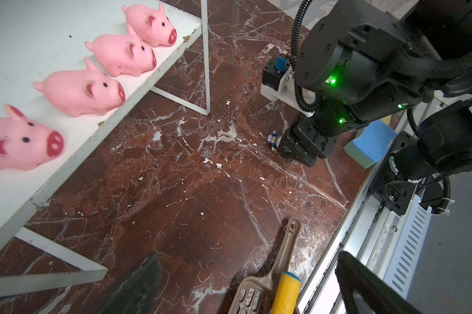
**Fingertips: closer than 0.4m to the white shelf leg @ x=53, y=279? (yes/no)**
yes

